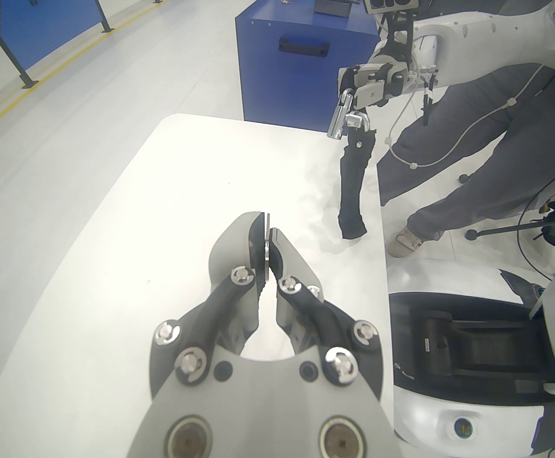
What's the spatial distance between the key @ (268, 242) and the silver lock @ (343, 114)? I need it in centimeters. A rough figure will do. 20 centimeters.
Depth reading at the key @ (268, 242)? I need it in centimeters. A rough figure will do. 12 centimeters.
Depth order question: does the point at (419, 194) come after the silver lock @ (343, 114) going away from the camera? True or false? True.
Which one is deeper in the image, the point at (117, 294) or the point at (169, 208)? The point at (169, 208).
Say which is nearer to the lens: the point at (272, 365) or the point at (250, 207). The point at (272, 365).
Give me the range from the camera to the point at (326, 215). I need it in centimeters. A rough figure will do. 43 centimeters.
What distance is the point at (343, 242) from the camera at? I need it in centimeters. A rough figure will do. 40 centimeters.
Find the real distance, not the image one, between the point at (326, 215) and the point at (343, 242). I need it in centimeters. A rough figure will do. 7 centimeters.
